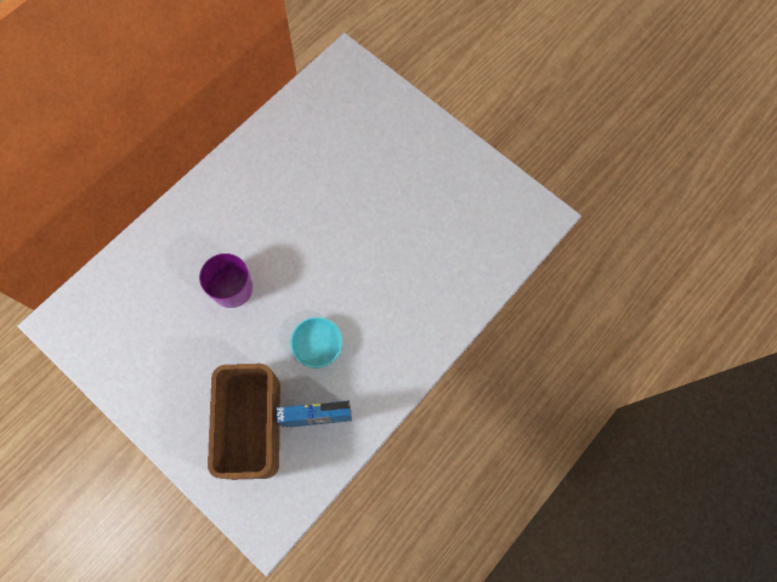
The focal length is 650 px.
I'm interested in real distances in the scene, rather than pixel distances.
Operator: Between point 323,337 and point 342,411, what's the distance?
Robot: About 14 centimeters.
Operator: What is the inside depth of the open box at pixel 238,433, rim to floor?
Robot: About 7 centimeters.
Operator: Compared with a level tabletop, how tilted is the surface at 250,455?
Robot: About 0°.
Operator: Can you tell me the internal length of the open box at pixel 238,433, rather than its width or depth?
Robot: About 13 centimeters.
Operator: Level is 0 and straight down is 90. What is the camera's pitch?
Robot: About 72°.
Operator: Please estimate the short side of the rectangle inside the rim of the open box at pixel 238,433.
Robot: About 7 centimeters.
